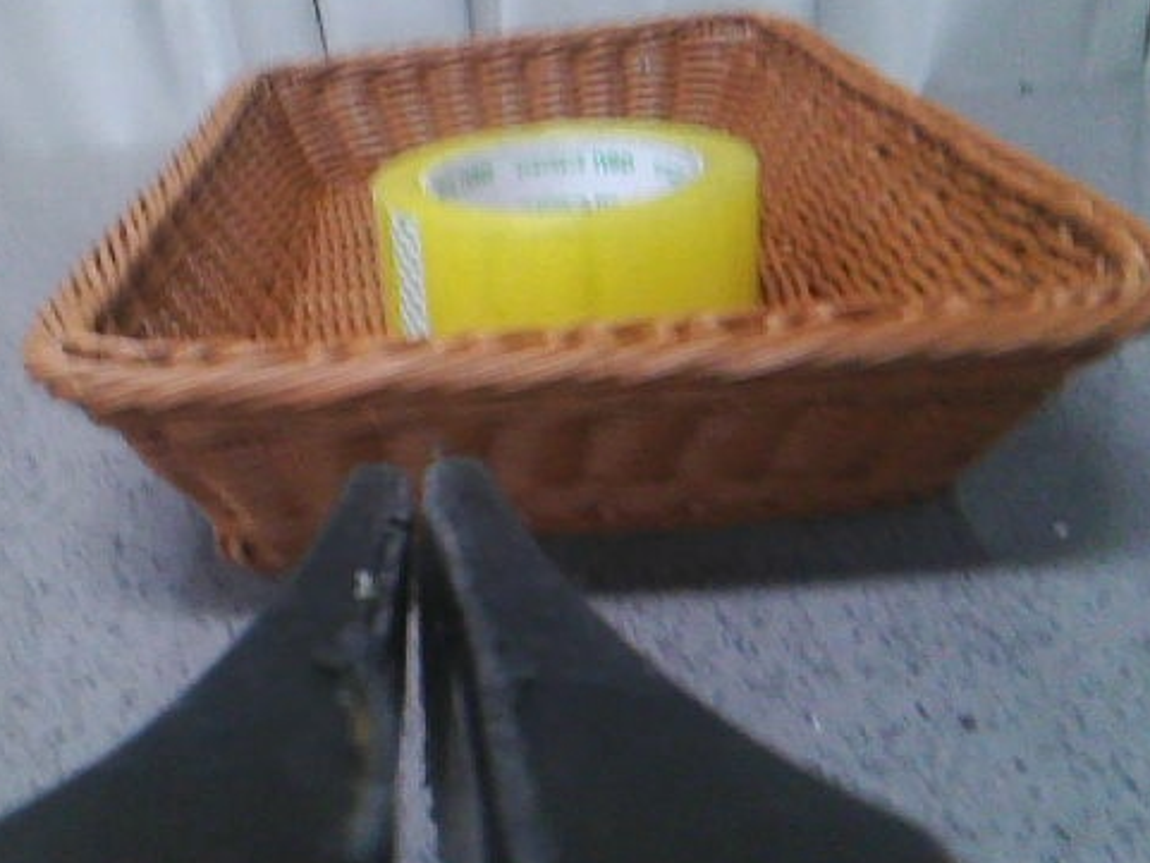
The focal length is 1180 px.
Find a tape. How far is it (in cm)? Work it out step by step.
Pixel: (575, 221)
Edge pixels: (378, 241), (758, 205)
Span in the image = sqrt((758 - 378)^2 + (241 - 205)^2) = 382 px
Physical span: about 10.3 cm
Depth = focal length * physical span / span in the image = 1180 * 10.3 / 382 = 31.8 cm
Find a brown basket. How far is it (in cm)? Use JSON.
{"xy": [940, 273], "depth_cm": 30.9}
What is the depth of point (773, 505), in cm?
27.0
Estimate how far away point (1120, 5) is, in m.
0.60
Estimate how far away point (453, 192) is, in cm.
36.2
